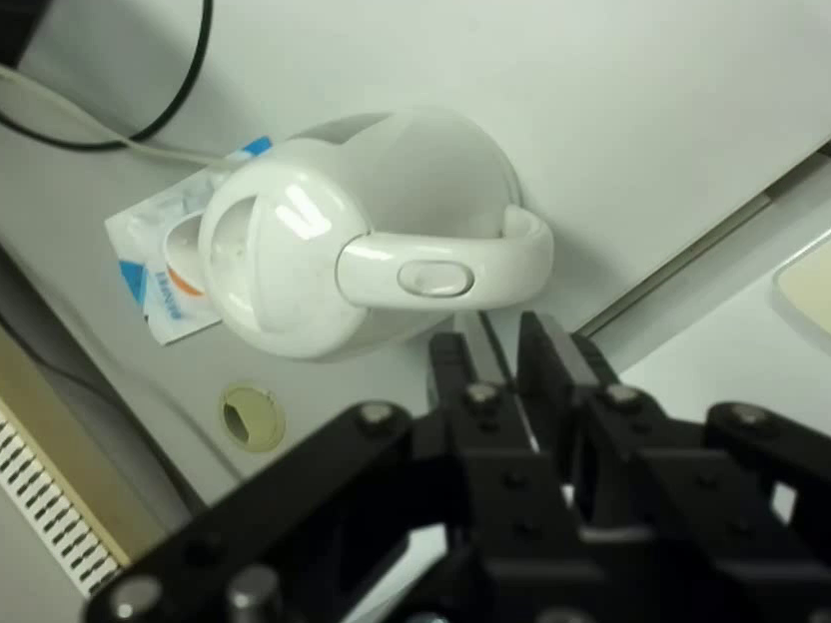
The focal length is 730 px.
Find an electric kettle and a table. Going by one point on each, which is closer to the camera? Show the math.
Electric kettle: pixel (357, 210), depth: about 37.8 cm
Table: pixel (681, 56), depth: about 50.8 cm
Comparison: 37.8 < 50.8
Closer to the camera: electric kettle
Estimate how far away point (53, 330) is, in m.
0.757
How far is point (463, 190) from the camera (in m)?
0.472
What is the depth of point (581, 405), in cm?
13.3
